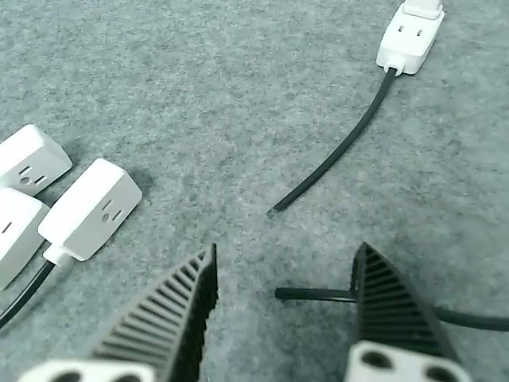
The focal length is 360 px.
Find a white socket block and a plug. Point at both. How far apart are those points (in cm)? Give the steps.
White socket block: pixel (21, 212), depth ~ 18.5 cm
Plug: pixel (92, 208), depth ~ 17.3 cm
Difference across the image ~ 4.1 cm
Depth difference = 18.5 - 17.3 = 1.2 cm
Distance = sqrt(difference across the image**2 + depth difference**2) = sqrt(4.1**2 + 1.2**2) = 4.3 cm
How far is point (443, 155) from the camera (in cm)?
19.7
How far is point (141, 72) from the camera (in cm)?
23.6
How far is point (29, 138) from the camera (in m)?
0.197
